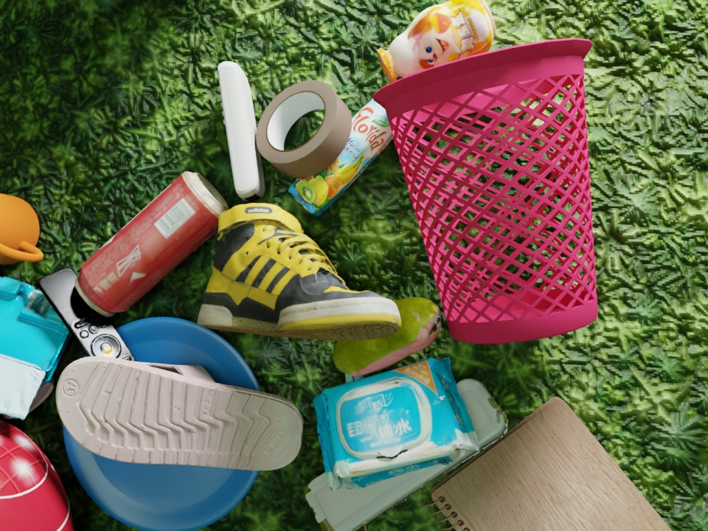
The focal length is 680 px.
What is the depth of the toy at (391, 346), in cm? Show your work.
Edges: (341, 371), (436, 305)
Physical size across the view ~ 10.9 cm
Size in pixels = sqrt((436 - 341)**2 + (371 - 305)**2) = 116 px
Distance = focal length * physical size / size in pixels = 680 * 10.9 / 116 = 63.9 cm
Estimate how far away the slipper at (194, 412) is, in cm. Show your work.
Edges: (56, 403), (302, 428)
Physical size across the view ~ 24.3 cm
Size in pixels = sqrt((302 - 56)**2 + (428 - 403)**2) = 247 px
Distance = focal length * physical size / size in pixels = 680 * 24.3 / 247 = 66.9 cm
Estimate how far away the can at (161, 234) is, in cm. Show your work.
Edges: (86, 304), (214, 187)
Physical size across the view ~ 17.9 cm
Size in pixels = sqrt((214 - 86)**2 + (304 - 187)**2) = 173 px
Distance = focal length * physical size / size in pixels = 680 * 17.9 / 173 = 70.4 cm
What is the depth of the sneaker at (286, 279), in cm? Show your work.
Edges: (203, 297), (400, 318)
Physical size across the view ~ 18.3 cm
Size in pixels = sqrt((400 - 203)**2 + (318 - 297)**2) = 198 px
Distance = focal length * physical size / size in pixels = 680 * 18.3 / 198 = 62.8 cm
